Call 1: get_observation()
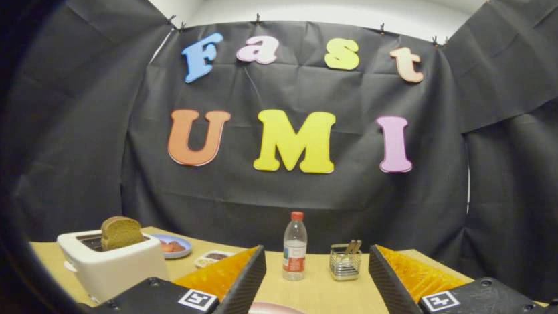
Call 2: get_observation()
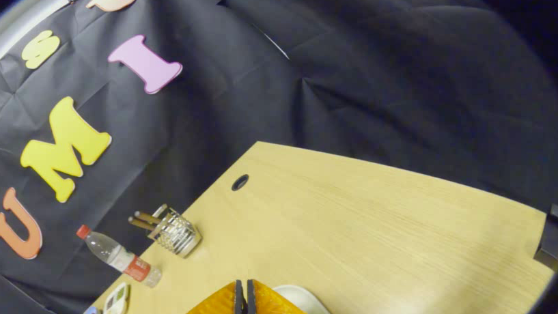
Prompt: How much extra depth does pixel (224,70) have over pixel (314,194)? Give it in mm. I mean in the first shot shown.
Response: by 152 millimeters

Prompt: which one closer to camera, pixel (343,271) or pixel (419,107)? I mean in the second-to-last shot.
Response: Pixel (343,271) is closer.

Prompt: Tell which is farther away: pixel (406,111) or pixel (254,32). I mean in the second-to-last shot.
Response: It's pixel (254,32).

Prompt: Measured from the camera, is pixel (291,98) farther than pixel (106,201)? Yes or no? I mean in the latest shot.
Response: yes

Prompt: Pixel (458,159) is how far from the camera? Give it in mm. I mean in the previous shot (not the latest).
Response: The depth is 842 millimeters.

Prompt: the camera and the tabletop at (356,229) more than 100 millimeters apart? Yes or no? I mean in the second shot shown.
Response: yes

